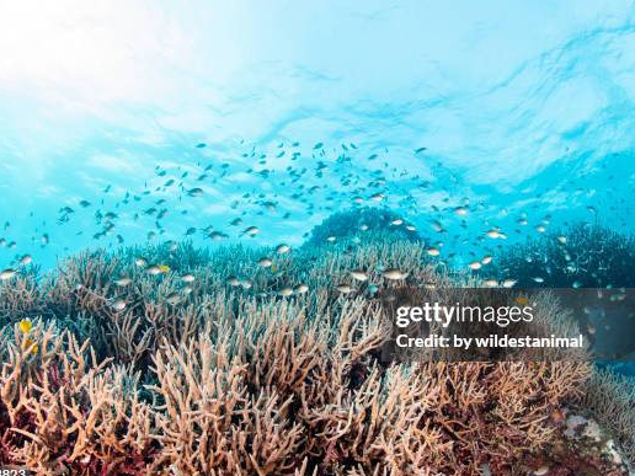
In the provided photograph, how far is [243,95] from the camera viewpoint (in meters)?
28.9

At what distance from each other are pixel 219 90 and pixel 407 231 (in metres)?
19.2

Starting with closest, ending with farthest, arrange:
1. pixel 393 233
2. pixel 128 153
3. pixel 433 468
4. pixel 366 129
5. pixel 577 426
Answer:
pixel 433 468, pixel 577 426, pixel 393 233, pixel 366 129, pixel 128 153

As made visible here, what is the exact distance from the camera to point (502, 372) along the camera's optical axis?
4435mm

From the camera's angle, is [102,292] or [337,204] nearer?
[102,292]

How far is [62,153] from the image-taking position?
3947cm

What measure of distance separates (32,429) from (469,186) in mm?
39487

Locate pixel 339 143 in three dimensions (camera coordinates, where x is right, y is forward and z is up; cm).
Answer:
(183, 3249, 805)

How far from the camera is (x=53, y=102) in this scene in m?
32.6

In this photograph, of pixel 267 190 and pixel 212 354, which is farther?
pixel 267 190

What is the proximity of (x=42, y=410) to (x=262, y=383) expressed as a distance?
5.59ft

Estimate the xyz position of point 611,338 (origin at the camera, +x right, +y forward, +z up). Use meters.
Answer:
(9.10, 11.88, -3.13)

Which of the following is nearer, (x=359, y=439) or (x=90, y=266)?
(x=359, y=439)

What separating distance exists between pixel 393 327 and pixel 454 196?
3630 centimetres

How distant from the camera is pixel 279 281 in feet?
25.8

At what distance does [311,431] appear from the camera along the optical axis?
3.11 m

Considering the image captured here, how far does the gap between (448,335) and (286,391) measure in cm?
243

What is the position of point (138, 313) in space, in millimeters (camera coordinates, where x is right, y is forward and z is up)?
(-3009, 6371, -1261)

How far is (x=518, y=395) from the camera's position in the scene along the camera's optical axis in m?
4.40

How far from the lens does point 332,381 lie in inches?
130

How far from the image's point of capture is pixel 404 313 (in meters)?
5.66

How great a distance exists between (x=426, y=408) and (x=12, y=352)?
150 inches

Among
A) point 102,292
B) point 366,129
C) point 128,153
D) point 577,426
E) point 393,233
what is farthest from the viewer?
point 128,153
